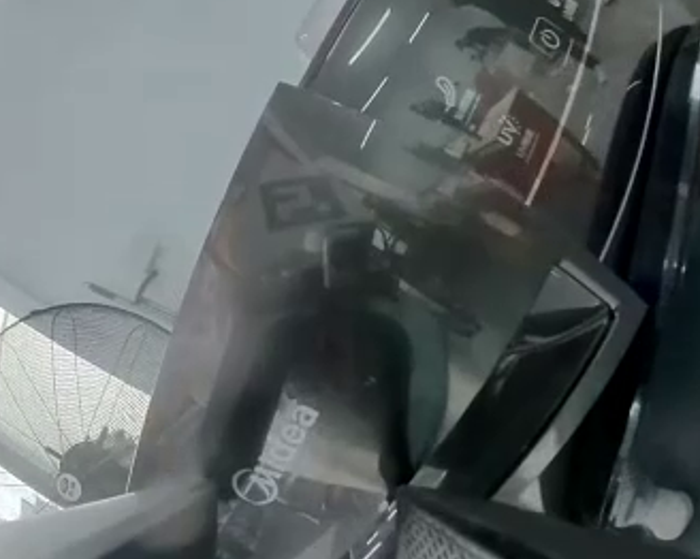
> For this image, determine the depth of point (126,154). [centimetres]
77.2 centimetres
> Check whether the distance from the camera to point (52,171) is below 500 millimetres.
no
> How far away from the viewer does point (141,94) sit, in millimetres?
773 millimetres
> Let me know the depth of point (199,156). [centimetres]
80.7 centimetres
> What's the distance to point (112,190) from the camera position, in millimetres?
767 millimetres
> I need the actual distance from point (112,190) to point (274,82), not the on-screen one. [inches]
21.3 inches
